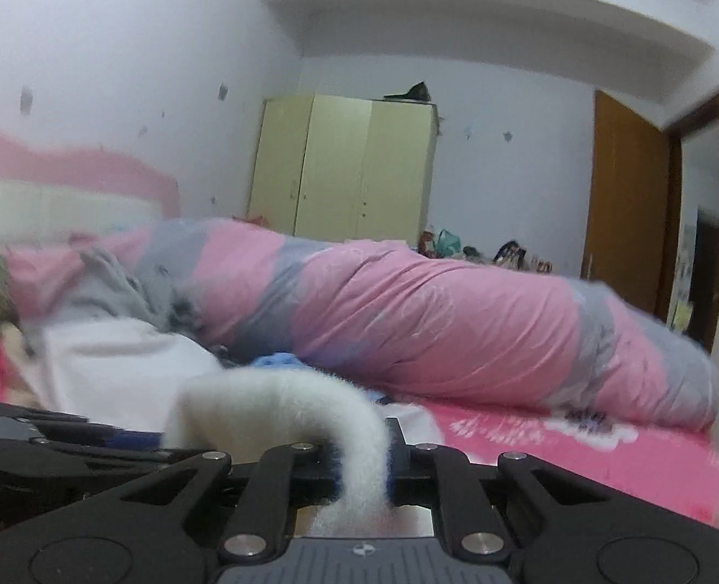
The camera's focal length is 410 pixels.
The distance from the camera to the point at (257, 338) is 0.72 meters.
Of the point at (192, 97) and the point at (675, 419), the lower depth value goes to the point at (675, 419).
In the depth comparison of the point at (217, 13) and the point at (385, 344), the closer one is the point at (385, 344).
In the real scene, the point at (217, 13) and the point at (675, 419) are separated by 2.50 meters, point to point.
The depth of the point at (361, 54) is 2.53 meters.
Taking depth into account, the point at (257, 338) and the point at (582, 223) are 2.25 meters apart.
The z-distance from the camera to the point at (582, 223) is 2.25 meters.
